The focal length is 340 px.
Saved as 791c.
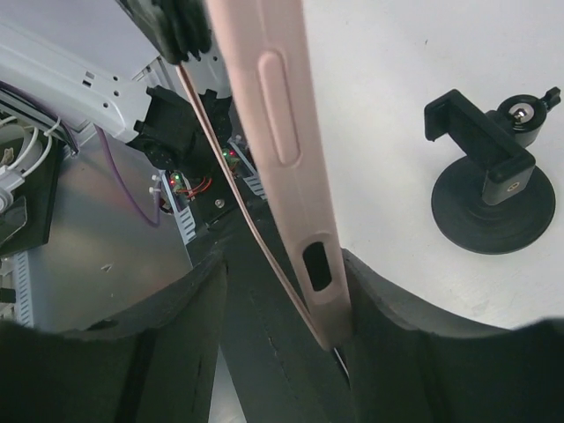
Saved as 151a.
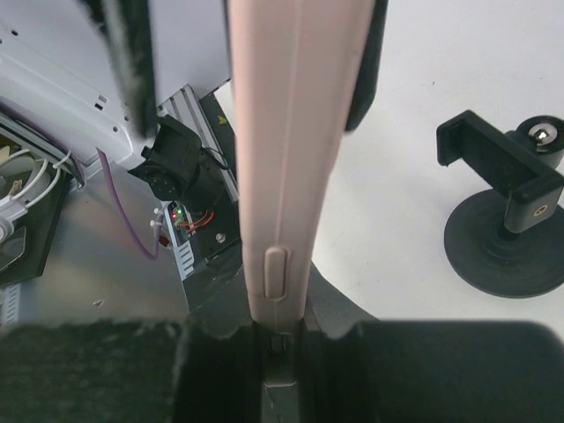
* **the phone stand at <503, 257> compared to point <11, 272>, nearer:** phone stand at <503, 257>
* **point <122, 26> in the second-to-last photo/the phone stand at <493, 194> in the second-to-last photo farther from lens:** point <122, 26> in the second-to-last photo
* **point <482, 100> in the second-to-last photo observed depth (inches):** 15.7
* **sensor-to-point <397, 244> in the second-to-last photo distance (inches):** 15.3
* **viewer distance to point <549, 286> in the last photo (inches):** 11.9
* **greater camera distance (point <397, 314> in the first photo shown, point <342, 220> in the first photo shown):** point <342, 220> in the first photo shown
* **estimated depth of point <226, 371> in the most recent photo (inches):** 2.0
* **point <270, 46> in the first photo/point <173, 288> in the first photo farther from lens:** point <173, 288> in the first photo
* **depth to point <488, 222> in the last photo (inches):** 13.4
